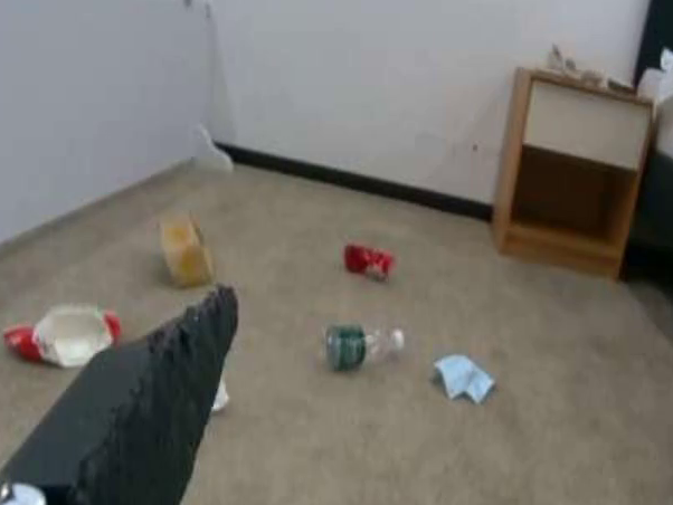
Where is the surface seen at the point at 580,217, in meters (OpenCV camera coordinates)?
(0.897, -0.101, 1.885)

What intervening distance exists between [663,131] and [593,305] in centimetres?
46.4

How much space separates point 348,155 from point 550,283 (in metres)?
0.836

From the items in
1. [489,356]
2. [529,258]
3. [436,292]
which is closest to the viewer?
[489,356]

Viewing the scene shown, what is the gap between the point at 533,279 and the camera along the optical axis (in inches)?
60.68

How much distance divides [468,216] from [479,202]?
0.053 m

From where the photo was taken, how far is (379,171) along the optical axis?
2021mm

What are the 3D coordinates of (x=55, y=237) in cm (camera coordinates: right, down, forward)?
(-63.9, -2.2, 136.2)

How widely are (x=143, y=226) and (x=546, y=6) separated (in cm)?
137.3

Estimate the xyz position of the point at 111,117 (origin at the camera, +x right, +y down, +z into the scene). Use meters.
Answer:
(-0.573, -0.259, 1.531)

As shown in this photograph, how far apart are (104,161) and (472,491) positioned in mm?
1172

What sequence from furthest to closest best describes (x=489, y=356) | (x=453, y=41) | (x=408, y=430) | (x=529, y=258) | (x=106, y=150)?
(x=453, y=41), (x=529, y=258), (x=106, y=150), (x=489, y=356), (x=408, y=430)

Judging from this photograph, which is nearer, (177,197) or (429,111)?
(177,197)

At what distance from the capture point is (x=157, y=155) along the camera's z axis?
176.3 centimetres

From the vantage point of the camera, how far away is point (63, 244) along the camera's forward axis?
52.38 inches

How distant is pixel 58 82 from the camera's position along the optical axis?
1328 mm

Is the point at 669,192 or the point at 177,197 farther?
the point at 177,197

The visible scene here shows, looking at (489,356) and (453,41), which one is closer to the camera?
(489,356)

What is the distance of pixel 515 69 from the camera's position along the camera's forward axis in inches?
73.30

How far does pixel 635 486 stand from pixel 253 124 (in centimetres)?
161.3

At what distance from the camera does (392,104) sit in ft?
6.447

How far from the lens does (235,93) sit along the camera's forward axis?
2059 mm

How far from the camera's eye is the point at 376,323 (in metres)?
1.189
